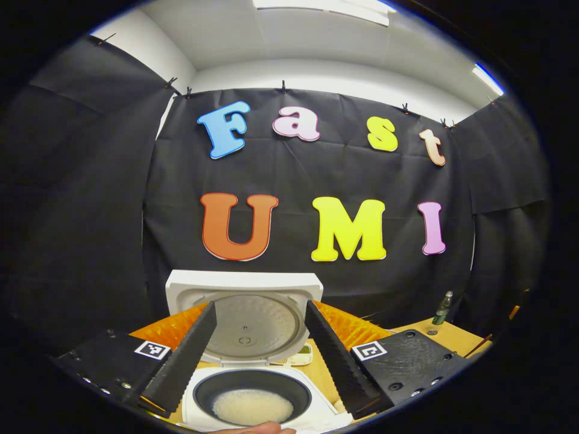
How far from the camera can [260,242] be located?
2.479ft

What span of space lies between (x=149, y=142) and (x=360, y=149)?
3.342ft

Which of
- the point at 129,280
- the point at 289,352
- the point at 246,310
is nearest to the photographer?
the point at 246,310

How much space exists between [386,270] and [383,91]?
4.380ft

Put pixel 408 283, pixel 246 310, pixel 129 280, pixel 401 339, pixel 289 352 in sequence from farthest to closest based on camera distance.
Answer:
pixel 408 283 → pixel 129 280 → pixel 289 352 → pixel 246 310 → pixel 401 339

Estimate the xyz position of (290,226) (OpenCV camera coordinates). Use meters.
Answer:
(0.004, 0.046, 0.782)

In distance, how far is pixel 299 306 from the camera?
0.823ft

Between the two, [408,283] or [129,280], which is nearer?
[129,280]

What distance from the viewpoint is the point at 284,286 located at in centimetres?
23.4

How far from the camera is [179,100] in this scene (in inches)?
30.86

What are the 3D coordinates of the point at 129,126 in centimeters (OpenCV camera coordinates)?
(-67.1, -45.7, 51.6)

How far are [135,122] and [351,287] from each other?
1.267 meters

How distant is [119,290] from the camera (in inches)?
18.58

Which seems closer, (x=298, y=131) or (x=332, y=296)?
(x=332, y=296)

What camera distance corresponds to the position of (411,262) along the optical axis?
77.1 cm

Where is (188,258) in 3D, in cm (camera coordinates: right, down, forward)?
(-41.0, 19.6, 69.1)

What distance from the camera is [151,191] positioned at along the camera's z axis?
680mm

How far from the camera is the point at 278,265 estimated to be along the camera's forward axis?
0.743 meters

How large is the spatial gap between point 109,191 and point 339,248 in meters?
0.970

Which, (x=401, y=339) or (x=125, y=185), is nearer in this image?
(x=401, y=339)

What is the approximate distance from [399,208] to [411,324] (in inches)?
28.57

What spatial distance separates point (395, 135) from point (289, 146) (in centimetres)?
63.4

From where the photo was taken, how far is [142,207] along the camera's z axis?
0.654 metres
